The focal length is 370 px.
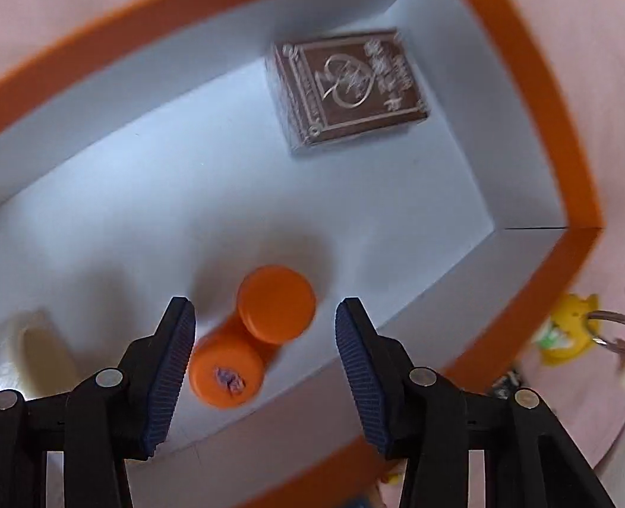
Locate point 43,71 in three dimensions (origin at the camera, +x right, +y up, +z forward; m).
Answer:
(-0.068, 0.046, 0.066)

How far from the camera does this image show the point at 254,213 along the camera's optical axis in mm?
139

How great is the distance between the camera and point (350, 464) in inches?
3.61

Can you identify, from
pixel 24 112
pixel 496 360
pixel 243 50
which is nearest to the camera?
pixel 24 112

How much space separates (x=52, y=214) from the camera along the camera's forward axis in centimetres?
11.6

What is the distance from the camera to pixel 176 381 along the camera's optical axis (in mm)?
92

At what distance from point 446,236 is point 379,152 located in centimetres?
5.0

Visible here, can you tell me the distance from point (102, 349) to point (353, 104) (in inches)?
5.37

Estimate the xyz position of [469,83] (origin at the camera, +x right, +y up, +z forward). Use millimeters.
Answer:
(70, 70, 134)

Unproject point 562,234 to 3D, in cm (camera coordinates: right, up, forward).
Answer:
(10.7, 0.5, 12.9)

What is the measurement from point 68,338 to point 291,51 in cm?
14.4

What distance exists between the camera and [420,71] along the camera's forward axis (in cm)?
15.3

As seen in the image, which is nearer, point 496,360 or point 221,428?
point 496,360

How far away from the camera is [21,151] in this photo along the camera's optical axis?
0.294 ft

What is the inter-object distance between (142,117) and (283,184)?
0.063 m

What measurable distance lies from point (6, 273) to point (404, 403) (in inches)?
5.91

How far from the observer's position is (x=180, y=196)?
131 mm

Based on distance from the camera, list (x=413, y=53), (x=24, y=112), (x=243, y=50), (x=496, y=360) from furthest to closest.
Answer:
(x=413, y=53)
(x=243, y=50)
(x=496, y=360)
(x=24, y=112)

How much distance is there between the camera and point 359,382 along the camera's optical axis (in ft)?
0.308

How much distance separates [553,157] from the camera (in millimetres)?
120

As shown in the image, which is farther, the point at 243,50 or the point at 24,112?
the point at 243,50

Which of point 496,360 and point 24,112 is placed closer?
point 24,112

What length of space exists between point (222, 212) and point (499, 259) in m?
0.119
